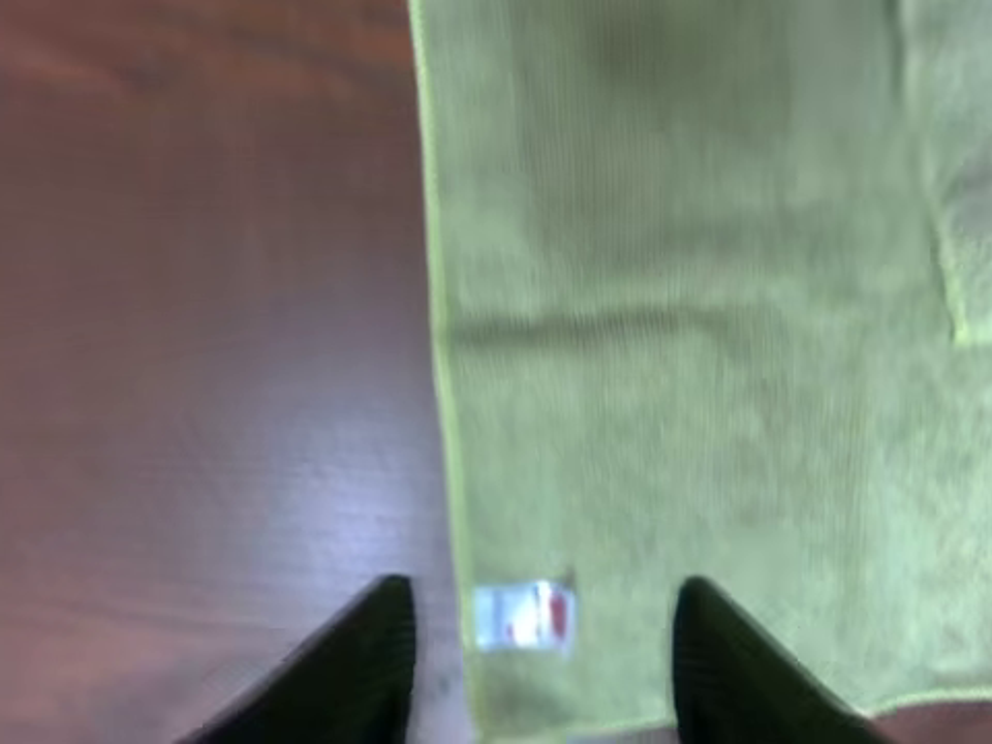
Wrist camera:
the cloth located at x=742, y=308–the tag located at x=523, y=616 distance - 0.127 metres
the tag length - 0.035 metres
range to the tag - 0.231 metres
